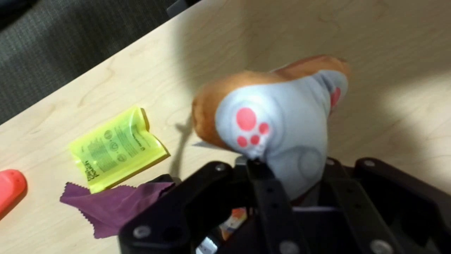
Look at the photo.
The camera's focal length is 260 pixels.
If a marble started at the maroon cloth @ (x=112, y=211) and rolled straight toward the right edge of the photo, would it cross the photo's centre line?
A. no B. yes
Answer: B
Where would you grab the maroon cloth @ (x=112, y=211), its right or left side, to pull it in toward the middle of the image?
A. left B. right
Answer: B
